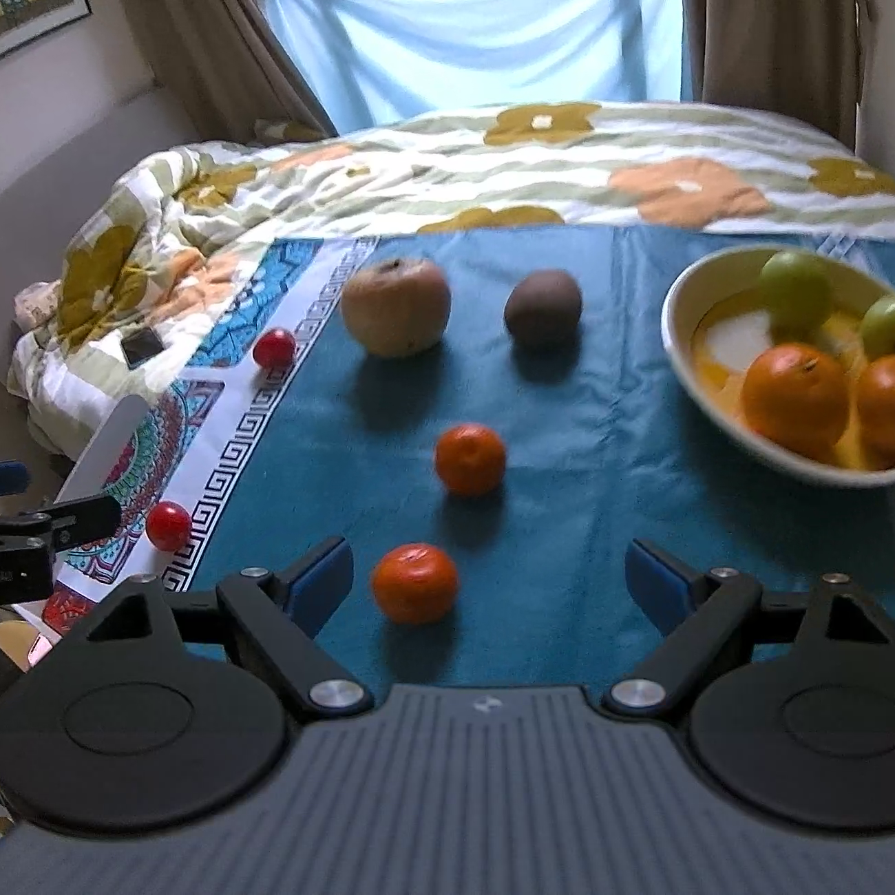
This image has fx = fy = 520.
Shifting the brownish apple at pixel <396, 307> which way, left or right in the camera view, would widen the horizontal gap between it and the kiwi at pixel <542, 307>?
left
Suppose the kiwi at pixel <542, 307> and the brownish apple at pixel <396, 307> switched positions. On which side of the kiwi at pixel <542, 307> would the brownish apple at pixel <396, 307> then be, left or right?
right
